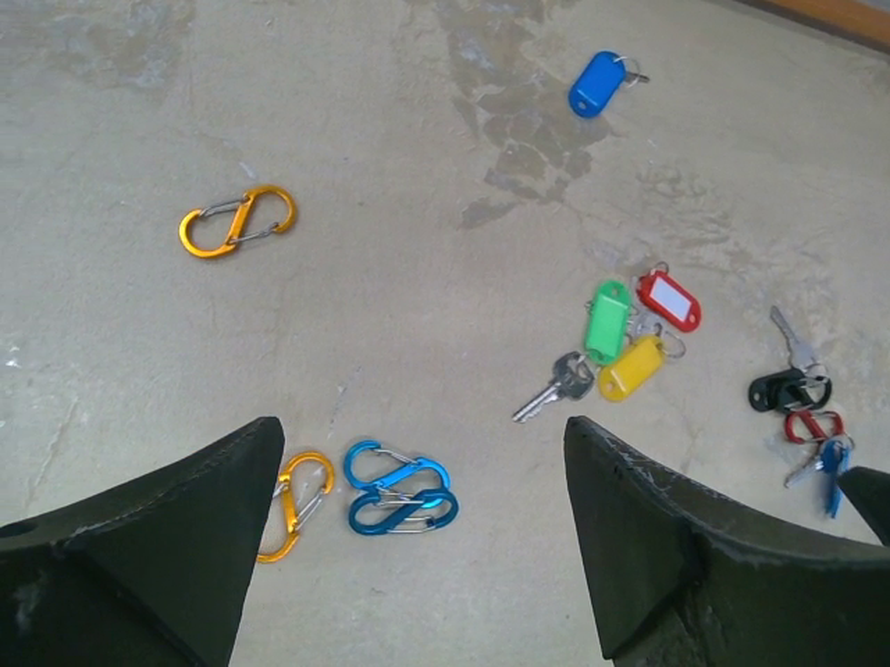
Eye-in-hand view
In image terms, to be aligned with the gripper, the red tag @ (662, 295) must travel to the left.
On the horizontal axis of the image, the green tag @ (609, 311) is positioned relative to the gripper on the right.
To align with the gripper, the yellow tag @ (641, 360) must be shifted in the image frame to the left.
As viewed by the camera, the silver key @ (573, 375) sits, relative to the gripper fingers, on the right.
